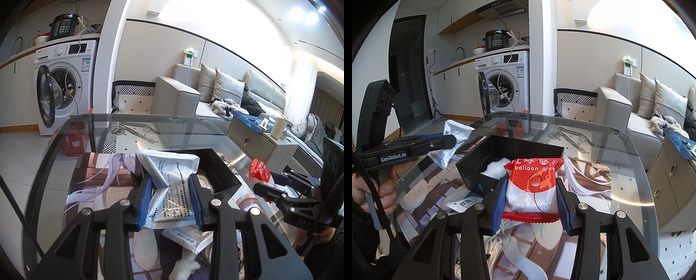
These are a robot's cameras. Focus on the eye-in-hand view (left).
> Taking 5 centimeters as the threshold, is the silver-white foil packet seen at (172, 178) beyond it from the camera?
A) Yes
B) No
A)
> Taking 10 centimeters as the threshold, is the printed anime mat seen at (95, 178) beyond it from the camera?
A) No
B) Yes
B)
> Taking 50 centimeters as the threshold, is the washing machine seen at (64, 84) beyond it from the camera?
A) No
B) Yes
B)
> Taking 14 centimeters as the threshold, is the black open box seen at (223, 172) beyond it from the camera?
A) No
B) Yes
B)
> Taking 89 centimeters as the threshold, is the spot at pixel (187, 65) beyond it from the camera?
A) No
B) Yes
B)
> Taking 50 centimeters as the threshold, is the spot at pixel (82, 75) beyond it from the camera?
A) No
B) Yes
B)
